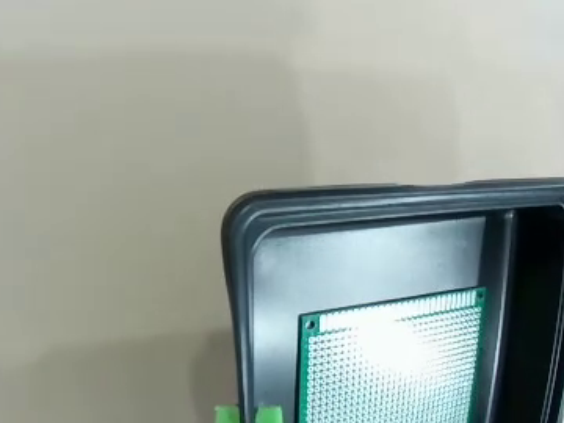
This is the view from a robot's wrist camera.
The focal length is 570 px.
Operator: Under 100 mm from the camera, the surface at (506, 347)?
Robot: no
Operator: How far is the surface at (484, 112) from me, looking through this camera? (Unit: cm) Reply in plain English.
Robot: The surface at (484, 112) appears at a camera distance of 29.8 cm.
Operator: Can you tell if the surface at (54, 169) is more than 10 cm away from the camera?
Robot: yes
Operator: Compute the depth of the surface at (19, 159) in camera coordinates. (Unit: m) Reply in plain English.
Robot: The range from the camera to the surface at (19, 159) is 0.185 m.
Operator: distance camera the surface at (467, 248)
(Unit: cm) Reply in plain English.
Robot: In this image, the depth of the surface at (467, 248) is roughly 17.7 cm.
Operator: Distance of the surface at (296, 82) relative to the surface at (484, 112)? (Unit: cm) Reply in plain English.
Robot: Straight-line distance, the surface at (484, 112) to the surface at (296, 82): 12.2 cm.
